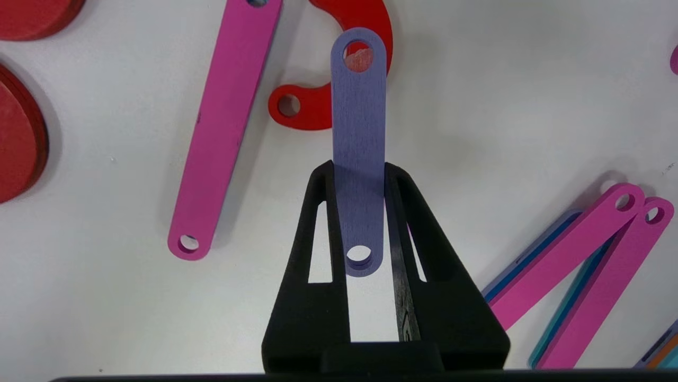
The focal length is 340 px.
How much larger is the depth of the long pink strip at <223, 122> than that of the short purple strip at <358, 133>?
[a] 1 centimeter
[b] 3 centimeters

[b]

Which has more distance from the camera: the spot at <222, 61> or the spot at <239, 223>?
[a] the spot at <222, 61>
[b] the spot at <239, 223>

[b]

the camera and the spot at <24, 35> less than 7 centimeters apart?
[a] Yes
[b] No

[b]

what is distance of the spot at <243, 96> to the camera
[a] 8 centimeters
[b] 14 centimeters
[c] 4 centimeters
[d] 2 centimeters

[b]

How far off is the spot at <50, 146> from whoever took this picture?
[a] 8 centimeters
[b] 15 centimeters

[b]

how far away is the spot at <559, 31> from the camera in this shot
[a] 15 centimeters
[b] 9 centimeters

[a]

